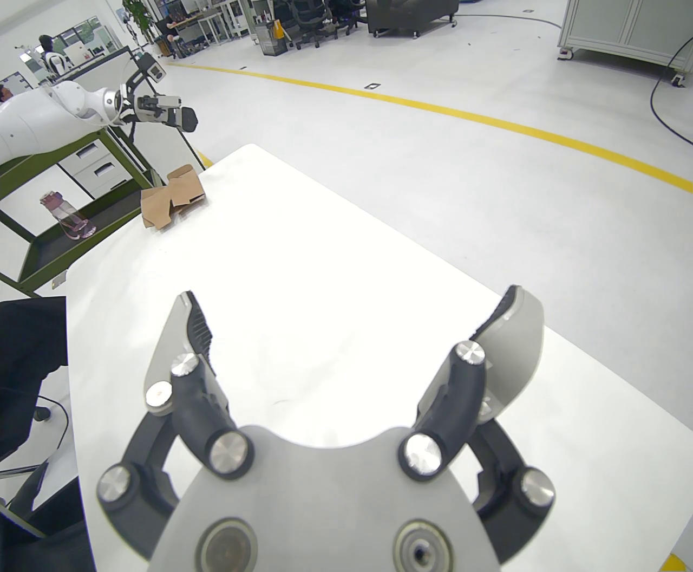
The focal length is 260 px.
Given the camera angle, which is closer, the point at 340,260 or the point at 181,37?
the point at 340,260

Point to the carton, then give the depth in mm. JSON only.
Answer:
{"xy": [173, 204], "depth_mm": 615}

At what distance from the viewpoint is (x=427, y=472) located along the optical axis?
0.174ft

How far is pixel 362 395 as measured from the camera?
304mm

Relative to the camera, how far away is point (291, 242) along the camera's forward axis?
47.3 cm

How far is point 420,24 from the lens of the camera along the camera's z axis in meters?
2.762

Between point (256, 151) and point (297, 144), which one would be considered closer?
point (256, 151)

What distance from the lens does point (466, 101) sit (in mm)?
1843

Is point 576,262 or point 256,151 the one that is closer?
point 256,151

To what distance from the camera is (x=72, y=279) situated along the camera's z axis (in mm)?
560

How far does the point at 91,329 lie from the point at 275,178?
1.569ft

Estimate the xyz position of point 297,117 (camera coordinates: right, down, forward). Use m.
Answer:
(-0.344, -1.325, 2.180)

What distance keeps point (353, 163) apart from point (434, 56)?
6.212 ft

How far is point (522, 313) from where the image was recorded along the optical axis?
0.264ft

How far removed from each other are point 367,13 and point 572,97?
2.603m

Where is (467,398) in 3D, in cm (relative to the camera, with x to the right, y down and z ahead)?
(3.5, 3.4, 6.6)

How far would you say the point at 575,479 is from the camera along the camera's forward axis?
212mm

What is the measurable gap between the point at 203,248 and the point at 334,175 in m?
1.257

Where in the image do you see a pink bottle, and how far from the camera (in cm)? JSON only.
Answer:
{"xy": [64, 215], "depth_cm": 80.9}
